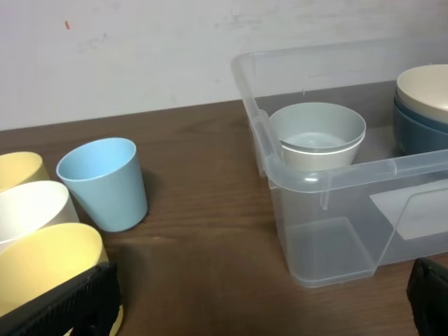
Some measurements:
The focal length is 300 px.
Want the white cup at (33,206) farther from the image centre? Push it from which side, left or right?
right
If you kept only the pixel columns with index below width / 2, would the white cup at (33,206) still be visible?
yes
